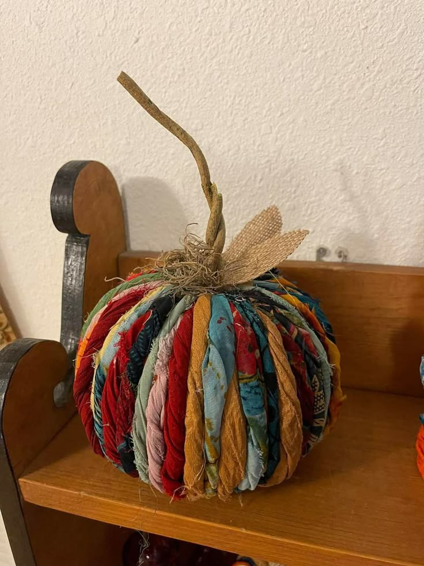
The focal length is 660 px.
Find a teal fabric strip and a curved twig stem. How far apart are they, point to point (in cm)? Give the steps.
Teal fabric strip: at (217, 381), depth: about 42.5 cm
Curved twig stem: at (171, 128), depth: about 46.4 cm
Gap across the image: about 17.5 cm
Depth gap = 46.4 - 42.5 = 3.9 cm
Straight-line distance = sqrt(gap across the image^2 + depth gap^2) = sqrt(17.5^2 + 3.9^2) = 17.9 cm
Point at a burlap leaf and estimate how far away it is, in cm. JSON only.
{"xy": [262, 257], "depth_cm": 47.4}
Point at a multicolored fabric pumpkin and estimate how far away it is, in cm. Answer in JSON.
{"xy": [209, 363], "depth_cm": 42.8}
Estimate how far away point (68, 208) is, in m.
0.562
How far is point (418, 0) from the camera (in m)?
0.505
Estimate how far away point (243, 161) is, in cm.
58.8
